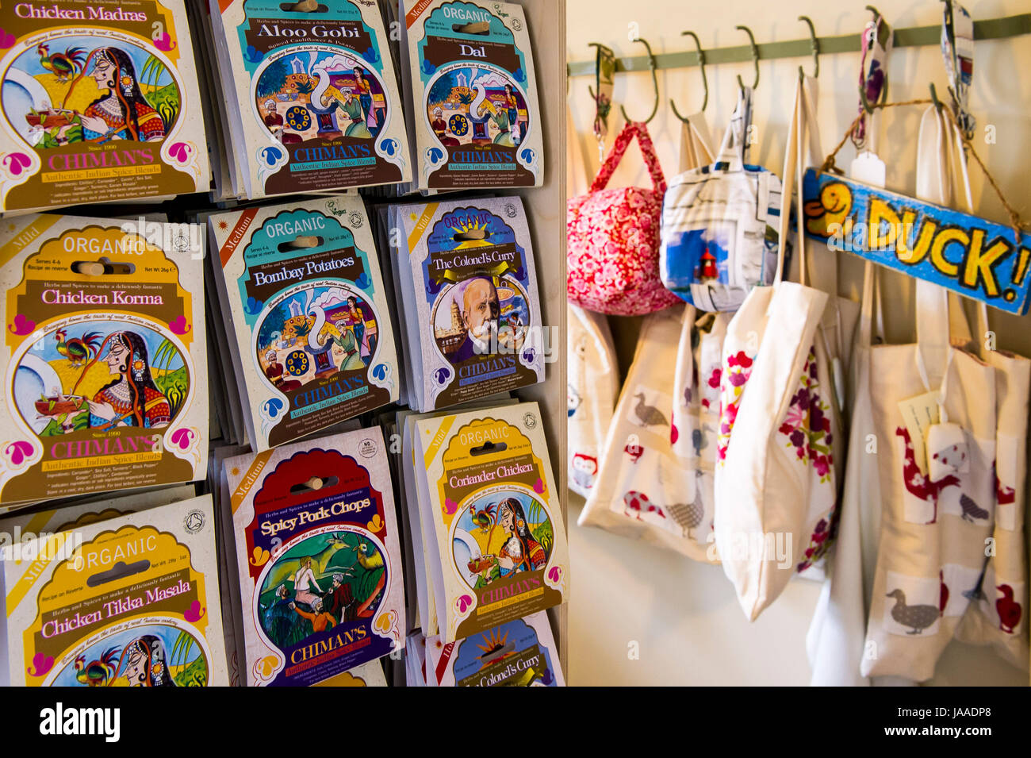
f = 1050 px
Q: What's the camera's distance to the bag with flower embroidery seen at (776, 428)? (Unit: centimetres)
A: 115.4
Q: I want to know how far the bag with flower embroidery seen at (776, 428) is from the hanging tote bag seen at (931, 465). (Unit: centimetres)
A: 17.8
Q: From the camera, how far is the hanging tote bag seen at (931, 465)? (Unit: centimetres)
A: 115.9
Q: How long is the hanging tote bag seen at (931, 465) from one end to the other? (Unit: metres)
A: 0.636
